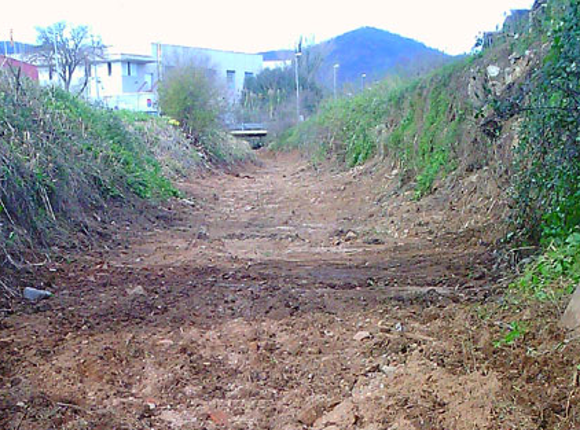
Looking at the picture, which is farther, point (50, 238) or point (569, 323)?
point (50, 238)

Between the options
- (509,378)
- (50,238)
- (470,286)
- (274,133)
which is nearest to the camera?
(509,378)

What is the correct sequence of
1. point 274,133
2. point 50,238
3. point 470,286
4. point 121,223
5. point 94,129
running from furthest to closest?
point 274,133, point 94,129, point 121,223, point 50,238, point 470,286

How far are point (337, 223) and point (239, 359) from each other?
21.7 ft

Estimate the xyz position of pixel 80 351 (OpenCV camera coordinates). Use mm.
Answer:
(-1453, 947, 4752)

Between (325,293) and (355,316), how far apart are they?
2.50 feet

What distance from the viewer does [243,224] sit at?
11.3 meters

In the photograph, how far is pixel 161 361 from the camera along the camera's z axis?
15.3ft

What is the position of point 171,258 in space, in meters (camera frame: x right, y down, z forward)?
(-1.40, 0.52, 8.14)

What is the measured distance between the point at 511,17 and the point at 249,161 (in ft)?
56.7

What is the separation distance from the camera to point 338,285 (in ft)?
21.8

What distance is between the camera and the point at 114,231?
942 cm

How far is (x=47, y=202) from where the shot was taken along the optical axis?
27.1 ft

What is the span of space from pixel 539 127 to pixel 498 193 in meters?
2.23

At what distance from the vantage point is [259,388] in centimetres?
432

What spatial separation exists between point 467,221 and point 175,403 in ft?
19.1

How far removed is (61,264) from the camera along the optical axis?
730 centimetres

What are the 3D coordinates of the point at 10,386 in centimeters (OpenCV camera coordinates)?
(-170, 105, 411)

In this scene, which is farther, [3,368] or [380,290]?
[380,290]

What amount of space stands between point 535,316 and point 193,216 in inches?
315

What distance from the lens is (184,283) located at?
6.73 metres

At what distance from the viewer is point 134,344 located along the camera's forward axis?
4.93 m

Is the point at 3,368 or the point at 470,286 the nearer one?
the point at 3,368
